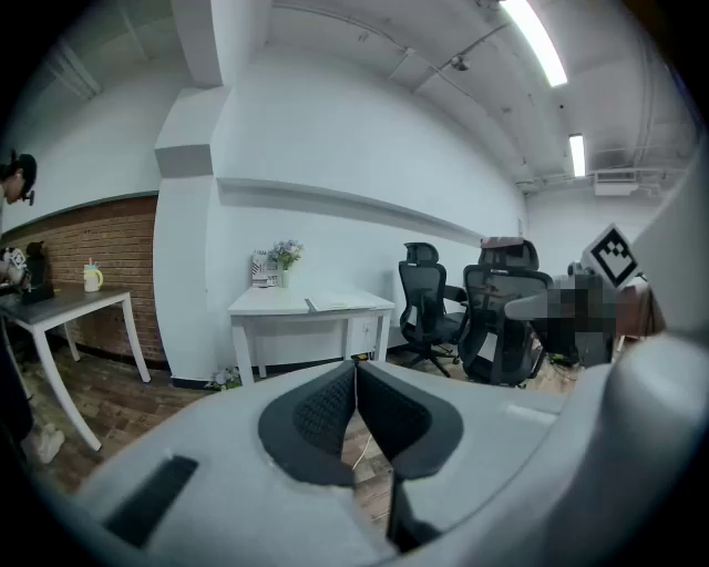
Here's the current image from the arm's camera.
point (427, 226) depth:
1.69 m
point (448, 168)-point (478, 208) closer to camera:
point (448, 168)
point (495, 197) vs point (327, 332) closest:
point (327, 332)
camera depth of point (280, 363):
1.25 m
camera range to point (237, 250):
1.03 m
